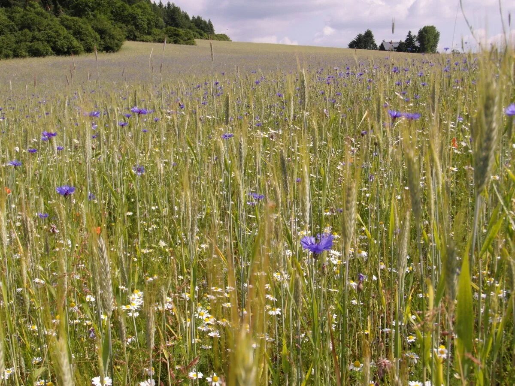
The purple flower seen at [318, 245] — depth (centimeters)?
71.6 centimeters
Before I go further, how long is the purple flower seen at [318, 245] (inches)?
1.5 inches
